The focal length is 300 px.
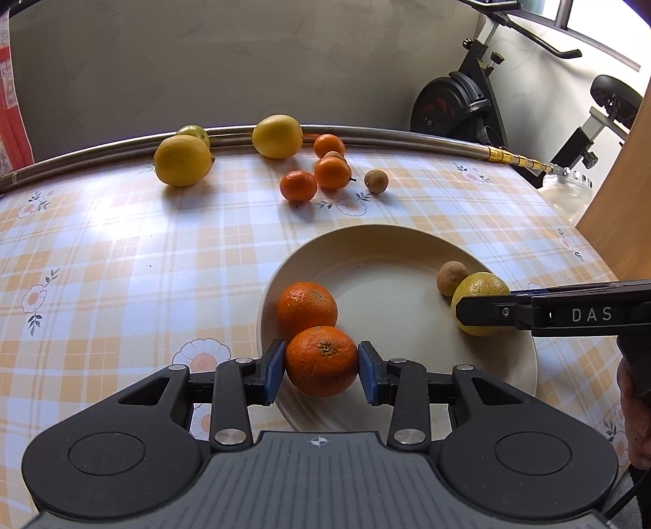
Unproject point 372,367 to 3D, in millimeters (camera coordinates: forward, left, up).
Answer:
(112, -21, -36)

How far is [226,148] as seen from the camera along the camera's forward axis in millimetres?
364

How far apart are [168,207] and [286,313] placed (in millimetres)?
190

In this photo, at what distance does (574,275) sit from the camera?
289 mm

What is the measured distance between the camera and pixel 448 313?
8.73 inches

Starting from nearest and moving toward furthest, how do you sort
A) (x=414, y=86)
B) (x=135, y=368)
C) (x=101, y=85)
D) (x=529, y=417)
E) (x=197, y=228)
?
1. (x=529, y=417)
2. (x=135, y=368)
3. (x=197, y=228)
4. (x=101, y=85)
5. (x=414, y=86)

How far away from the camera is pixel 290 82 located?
1150mm

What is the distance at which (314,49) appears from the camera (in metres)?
1.050

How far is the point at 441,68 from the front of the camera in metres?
1.208

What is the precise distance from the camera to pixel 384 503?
0.134ft

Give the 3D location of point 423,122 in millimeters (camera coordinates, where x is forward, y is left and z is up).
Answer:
(1210, -474, 696)

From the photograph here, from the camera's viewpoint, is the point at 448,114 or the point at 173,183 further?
the point at 448,114

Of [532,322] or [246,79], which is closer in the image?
[532,322]

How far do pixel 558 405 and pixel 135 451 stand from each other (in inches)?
10.78

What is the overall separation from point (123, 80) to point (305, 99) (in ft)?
2.766

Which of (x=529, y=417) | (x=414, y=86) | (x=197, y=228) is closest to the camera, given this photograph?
(x=529, y=417)

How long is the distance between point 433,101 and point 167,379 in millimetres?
1428

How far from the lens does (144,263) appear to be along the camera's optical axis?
8.69 inches

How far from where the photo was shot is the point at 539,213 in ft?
1.234

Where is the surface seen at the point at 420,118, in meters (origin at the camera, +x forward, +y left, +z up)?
(1.230, -0.470, 0.726)

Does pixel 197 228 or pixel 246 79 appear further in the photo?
pixel 246 79

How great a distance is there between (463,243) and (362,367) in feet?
0.727

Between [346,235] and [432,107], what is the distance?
49.36 inches
